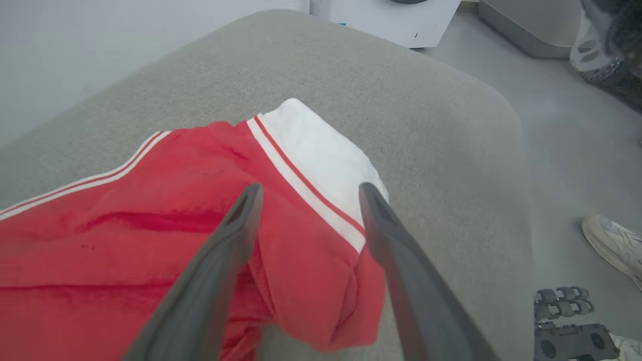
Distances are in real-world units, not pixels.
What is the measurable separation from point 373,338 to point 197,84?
0.30 metres

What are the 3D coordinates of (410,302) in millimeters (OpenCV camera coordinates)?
(24, 34, 63)

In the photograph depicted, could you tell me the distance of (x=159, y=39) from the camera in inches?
19.03

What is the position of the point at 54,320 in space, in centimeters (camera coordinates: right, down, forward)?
(-12.9, 7.3, 11.2)

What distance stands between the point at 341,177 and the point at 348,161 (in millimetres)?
19

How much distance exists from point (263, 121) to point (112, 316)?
167mm

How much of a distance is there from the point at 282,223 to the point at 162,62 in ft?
1.02

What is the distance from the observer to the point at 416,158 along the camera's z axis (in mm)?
261

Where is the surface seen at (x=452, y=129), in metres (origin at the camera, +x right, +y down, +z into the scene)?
(0.166, -0.054, 0.300)

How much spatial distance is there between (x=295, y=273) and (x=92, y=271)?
0.11 metres

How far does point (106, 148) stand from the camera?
0.692 feet

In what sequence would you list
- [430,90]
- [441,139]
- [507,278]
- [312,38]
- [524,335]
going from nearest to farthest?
[524,335] → [507,278] → [441,139] → [430,90] → [312,38]

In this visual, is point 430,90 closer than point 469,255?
No

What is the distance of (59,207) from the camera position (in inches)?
6.23

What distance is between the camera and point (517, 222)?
0.24 m

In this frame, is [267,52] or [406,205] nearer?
[406,205]

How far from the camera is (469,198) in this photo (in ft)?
0.81

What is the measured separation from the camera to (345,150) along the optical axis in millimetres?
206

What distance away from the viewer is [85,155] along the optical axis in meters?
0.20

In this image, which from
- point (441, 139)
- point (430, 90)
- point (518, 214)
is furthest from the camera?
point (430, 90)

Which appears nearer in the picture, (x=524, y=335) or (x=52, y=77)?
(x=524, y=335)

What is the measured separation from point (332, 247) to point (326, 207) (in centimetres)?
3.9

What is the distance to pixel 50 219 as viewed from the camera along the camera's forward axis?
0.495 feet
